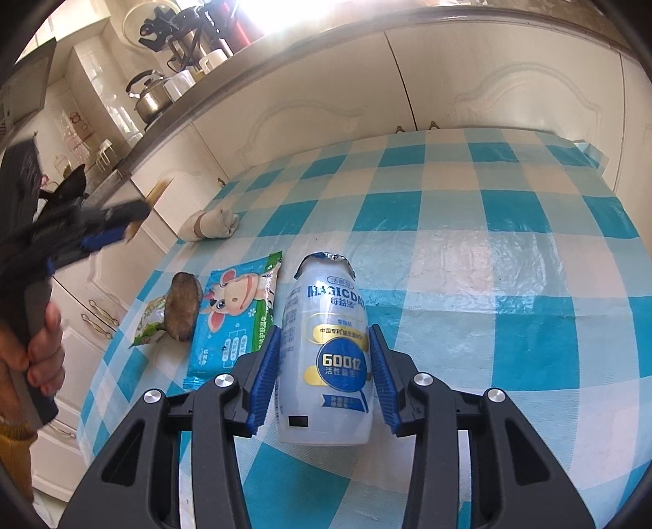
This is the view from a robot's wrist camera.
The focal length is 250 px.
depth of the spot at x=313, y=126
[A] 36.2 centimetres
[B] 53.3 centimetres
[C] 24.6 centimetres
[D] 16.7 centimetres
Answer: A
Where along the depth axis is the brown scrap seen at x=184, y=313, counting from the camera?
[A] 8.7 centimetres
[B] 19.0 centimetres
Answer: B
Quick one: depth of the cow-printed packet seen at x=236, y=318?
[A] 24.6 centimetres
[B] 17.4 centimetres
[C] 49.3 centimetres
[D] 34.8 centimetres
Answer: B
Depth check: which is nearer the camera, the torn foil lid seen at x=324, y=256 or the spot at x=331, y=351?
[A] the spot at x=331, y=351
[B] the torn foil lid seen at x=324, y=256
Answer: A
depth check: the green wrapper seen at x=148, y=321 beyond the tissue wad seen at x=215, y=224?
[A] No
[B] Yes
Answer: A
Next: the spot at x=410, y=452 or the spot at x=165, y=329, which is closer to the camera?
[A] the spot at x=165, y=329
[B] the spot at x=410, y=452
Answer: B
